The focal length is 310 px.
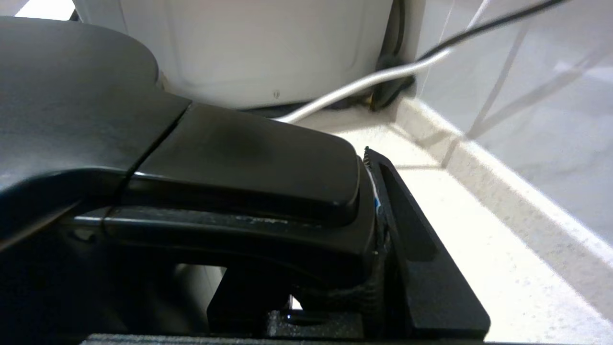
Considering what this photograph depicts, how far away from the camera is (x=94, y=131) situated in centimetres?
6.4

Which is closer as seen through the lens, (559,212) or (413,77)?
(559,212)

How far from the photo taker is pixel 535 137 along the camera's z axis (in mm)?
297

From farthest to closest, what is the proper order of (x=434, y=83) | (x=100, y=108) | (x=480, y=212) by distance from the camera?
1. (x=434, y=83)
2. (x=480, y=212)
3. (x=100, y=108)

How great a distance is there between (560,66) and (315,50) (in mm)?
253

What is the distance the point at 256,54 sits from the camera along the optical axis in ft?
1.20

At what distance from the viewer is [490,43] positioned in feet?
1.05

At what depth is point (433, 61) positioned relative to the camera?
30.3 centimetres

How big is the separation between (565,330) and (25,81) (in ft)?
1.15

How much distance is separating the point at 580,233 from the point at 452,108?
18.3cm

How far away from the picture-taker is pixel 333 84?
17.32 inches

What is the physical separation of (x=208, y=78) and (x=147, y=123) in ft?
1.04

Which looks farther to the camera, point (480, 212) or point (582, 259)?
point (480, 212)

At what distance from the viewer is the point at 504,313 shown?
0.25m

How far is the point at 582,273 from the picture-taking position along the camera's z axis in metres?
0.27

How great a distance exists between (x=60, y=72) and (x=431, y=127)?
0.39 meters

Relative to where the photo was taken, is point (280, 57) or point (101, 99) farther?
point (280, 57)

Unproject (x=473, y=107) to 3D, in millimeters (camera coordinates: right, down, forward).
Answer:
(188, -79, 353)

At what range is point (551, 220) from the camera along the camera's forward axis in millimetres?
281

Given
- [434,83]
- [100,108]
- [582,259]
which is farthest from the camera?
[434,83]

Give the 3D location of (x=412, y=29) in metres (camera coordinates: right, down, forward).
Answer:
(0.139, -0.197, 0.416)

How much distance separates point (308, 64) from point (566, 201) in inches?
12.31

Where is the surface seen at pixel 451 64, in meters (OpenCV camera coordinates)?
(0.170, -0.133, 0.370)
